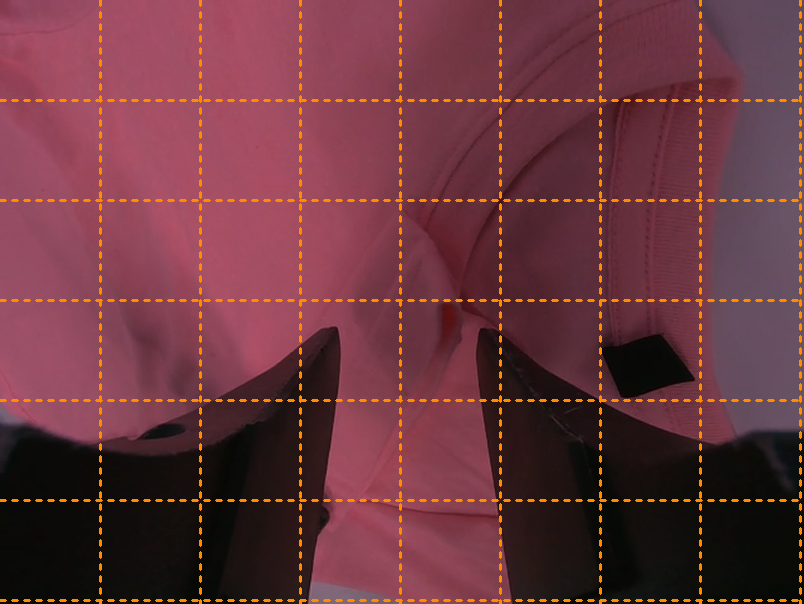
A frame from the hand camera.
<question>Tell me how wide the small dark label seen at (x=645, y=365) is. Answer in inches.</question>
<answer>Maybe 0.7 inches.</answer>
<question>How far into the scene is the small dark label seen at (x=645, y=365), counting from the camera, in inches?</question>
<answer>5.0 inches, roughly.</answer>
